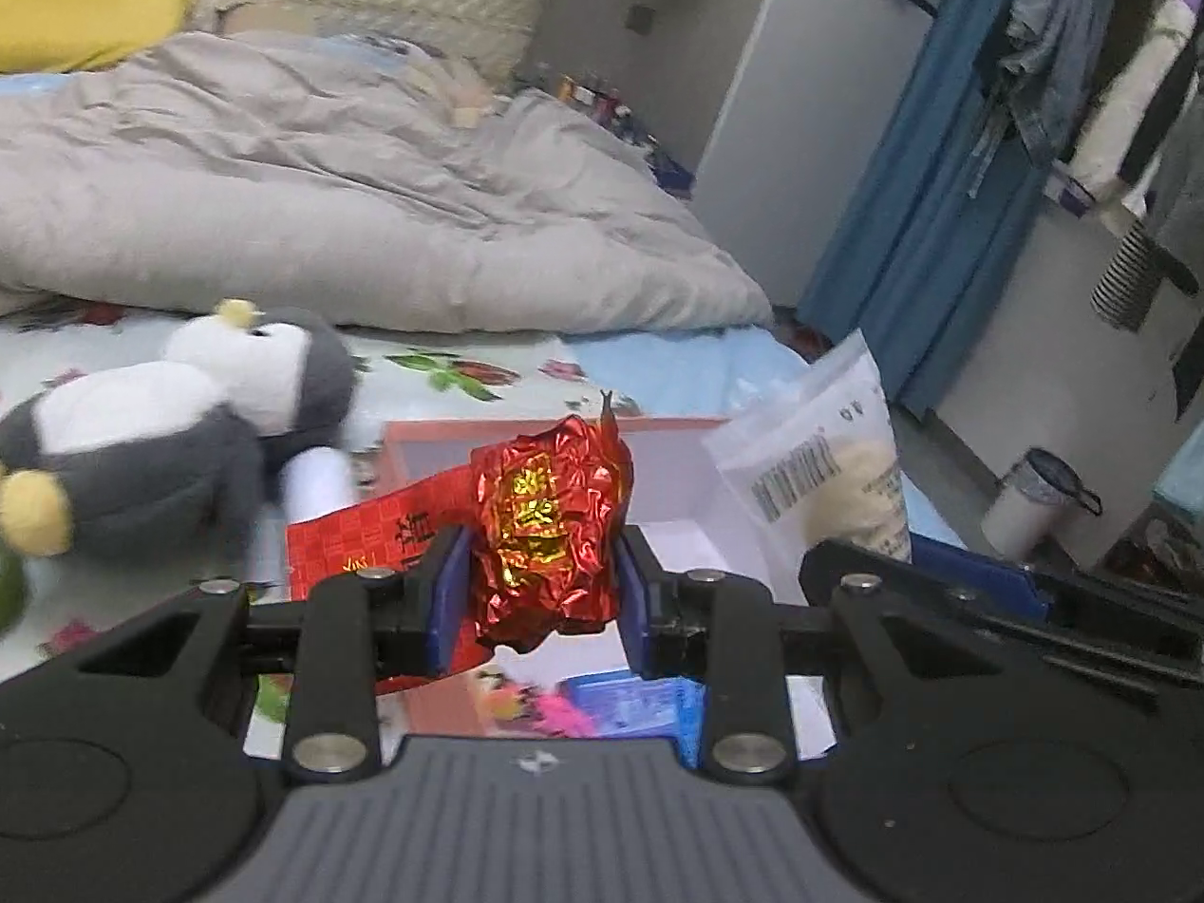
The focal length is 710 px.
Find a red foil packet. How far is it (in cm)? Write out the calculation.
Location: (551, 494)
Endpoints: (479, 526), (621, 522)
Apparent size = √((621 − 479)² + (526 − 522)²) = 142 px
Physical size ≈ 3.0 cm
Depth = focal length × physical size ÷ apparent size = 710 × 3.0 ÷ 142 = 15.0 cm
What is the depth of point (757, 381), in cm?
91.2
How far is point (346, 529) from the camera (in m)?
0.168
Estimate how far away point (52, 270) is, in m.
0.545
